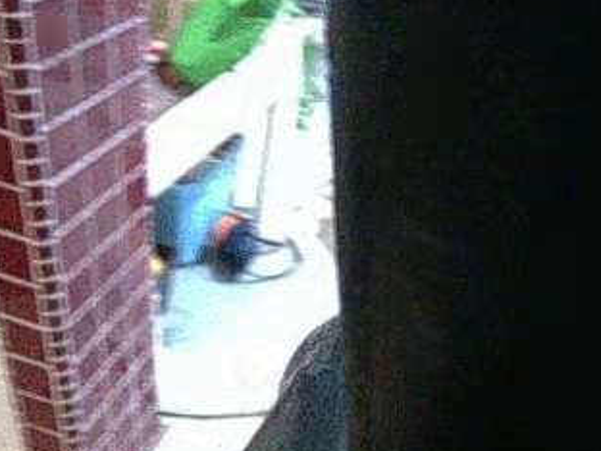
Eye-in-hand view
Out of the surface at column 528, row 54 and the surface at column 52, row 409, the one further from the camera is the surface at column 52, row 409.
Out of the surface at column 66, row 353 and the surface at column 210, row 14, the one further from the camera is the surface at column 210, row 14.
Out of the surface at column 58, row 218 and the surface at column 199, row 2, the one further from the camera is the surface at column 199, row 2.
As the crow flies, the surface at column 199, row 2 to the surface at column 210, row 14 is 30 millimetres.
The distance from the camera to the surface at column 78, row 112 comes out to 659 millimetres.
